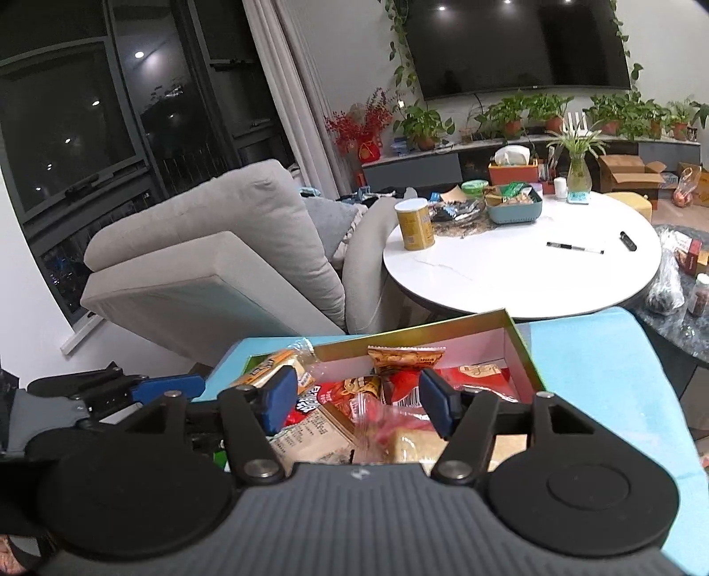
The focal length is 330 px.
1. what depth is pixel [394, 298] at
Approx. 0.883 m
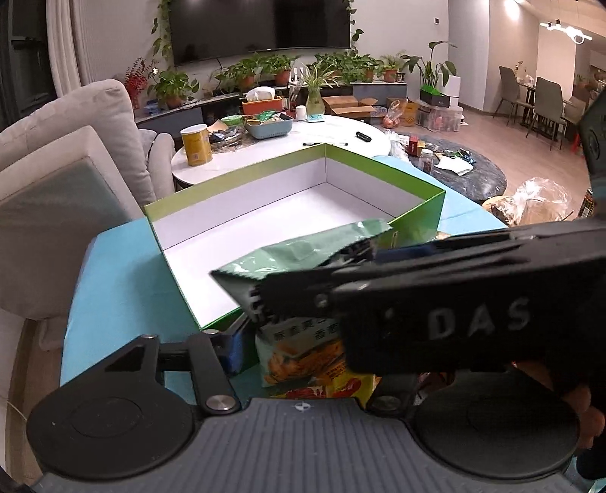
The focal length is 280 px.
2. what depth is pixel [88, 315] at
Approx. 0.250 m
